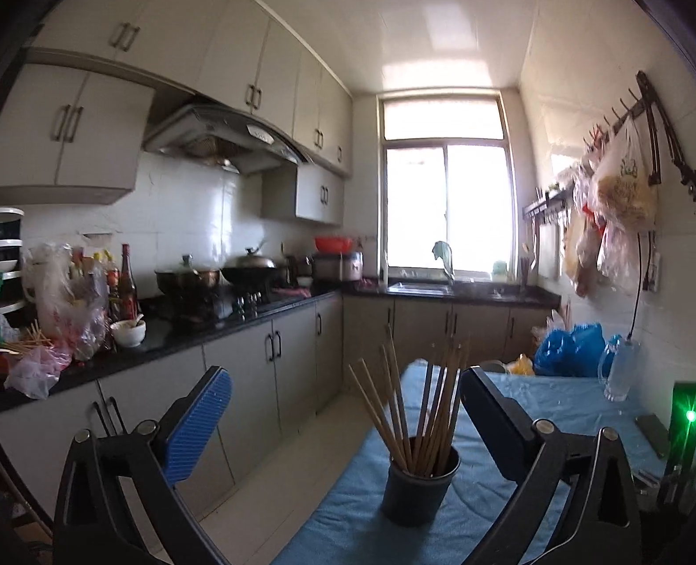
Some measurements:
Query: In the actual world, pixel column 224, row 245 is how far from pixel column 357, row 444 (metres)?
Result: 1.38 m.
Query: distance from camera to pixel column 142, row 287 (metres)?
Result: 1.00 m.
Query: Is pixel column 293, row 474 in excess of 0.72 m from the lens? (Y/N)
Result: Y.
